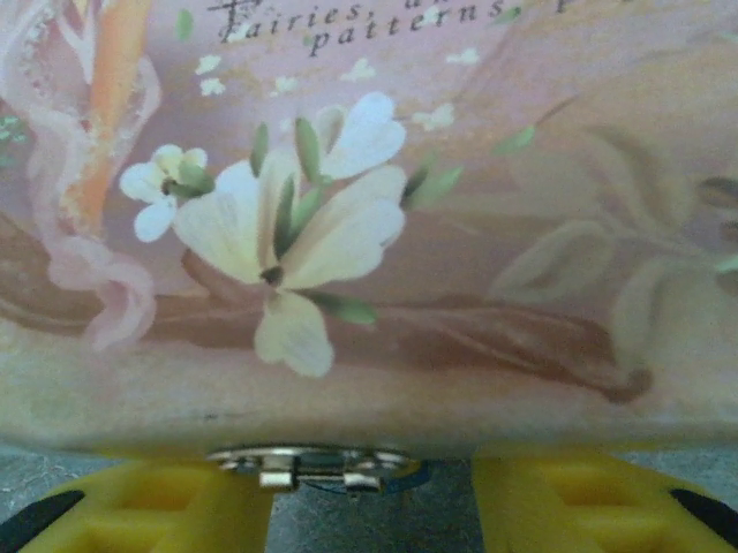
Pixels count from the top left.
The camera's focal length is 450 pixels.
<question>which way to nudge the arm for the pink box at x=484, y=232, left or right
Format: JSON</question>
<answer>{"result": "right"}</answer>
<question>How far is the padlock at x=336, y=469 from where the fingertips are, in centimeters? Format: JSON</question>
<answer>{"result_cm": 4.5}</answer>
